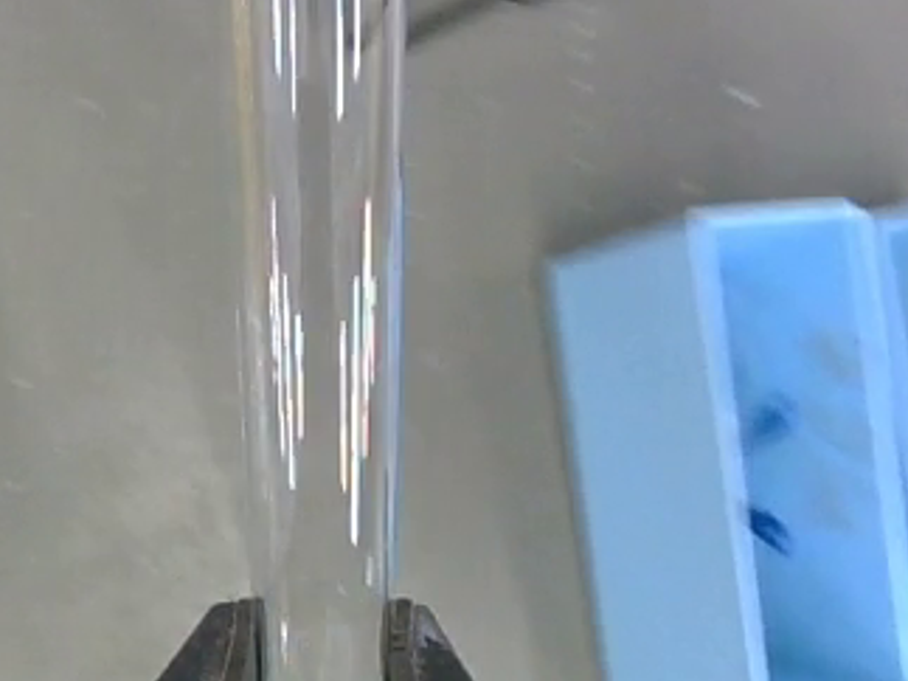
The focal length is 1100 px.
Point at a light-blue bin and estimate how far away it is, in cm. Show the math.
Position in the image: (768, 333)
Endpoints: (577, 516), (898, 477)
Span in pixels = sqrt((898 - 577)^2 + (516 - 477)^2) = 323 px
True span ≈ 10.3 cm
Depth = focal length * true span / span in pixels = 1100 * 10.3 / 323 = 35.1 cm
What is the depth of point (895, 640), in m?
0.361
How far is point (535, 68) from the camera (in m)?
0.381
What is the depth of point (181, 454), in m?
0.316
